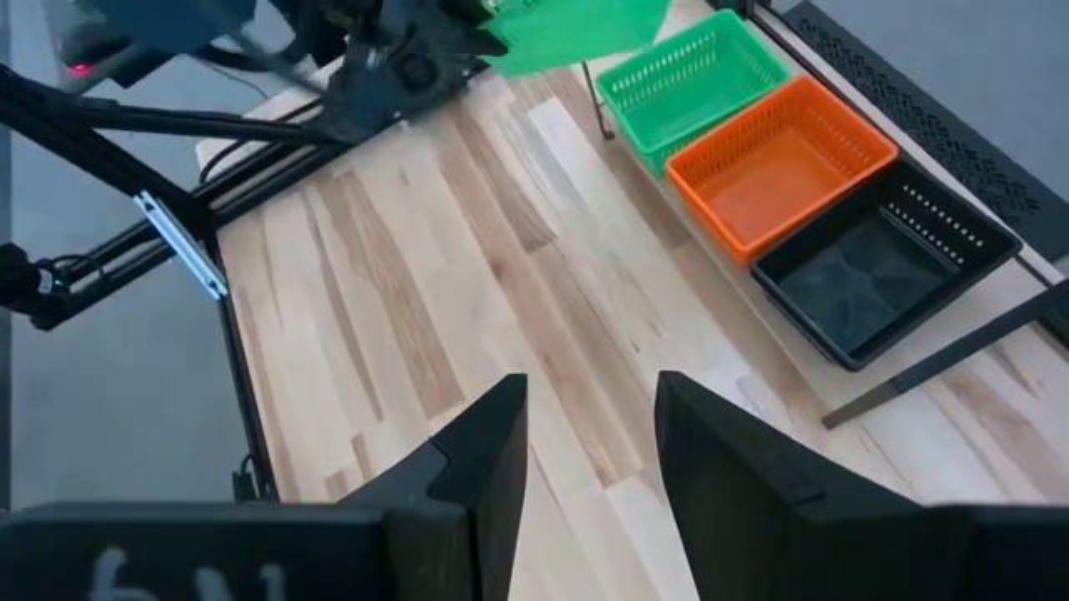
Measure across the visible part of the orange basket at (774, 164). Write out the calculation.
True size: about 16.2 cm
Opposite edges: (698, 218), (851, 108)
Size in pixels = sqrt((851 - 698)^2 + (218 - 108)^2) = 188 px
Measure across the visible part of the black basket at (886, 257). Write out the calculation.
True size: about 16.8 cm
Opposite edges: (795, 324), (963, 198)
Size in pixels = sqrt((963 - 795)^2 + (324 - 198)^2) = 210 px
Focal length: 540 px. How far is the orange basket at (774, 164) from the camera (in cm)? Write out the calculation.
Depth = focal length * true size / size in pixels = 540 * 16.2 / 188 = 46.5 cm
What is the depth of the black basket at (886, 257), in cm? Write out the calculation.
Depth = focal length * true size / size in pixels = 540 * 16.8 / 210 = 43.2 cm
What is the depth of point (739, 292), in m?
0.54
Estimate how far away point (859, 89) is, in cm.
92.9
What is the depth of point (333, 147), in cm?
75.0
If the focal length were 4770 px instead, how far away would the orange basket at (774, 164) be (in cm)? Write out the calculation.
Depth = focal length * true size / size in pixels = 4770 * 16.2 / 188 = 411.0 cm
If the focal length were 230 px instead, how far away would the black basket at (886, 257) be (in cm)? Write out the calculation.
Depth = focal length * true size / size in pixels = 230 * 16.8 / 210 = 18.4 cm
